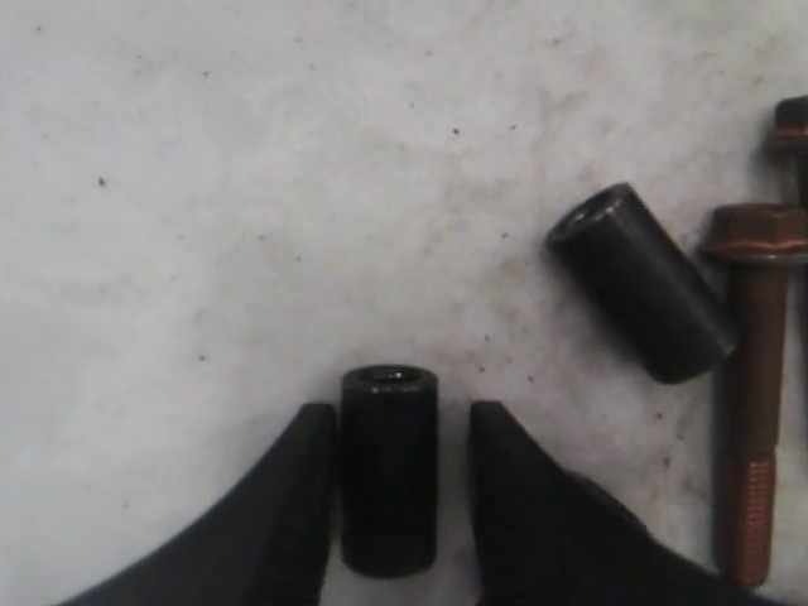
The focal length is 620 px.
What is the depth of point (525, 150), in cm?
11.8
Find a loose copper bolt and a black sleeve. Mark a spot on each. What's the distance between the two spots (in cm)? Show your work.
Loose copper bolt: pixel (754, 380), depth ≈ 11.3 cm
Black sleeve: pixel (389, 485), depth ≈ 10.3 cm
Gap in the image plane ≈ 6.8 cm
Depth gap = 11.3 - 10.3 = 1.0 cm
Total distance = √(gap in the image plane² + depth gap²) = √(6.8² + 1.0²) = 6.9 cm
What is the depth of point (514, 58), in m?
0.116
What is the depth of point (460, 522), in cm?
12.5
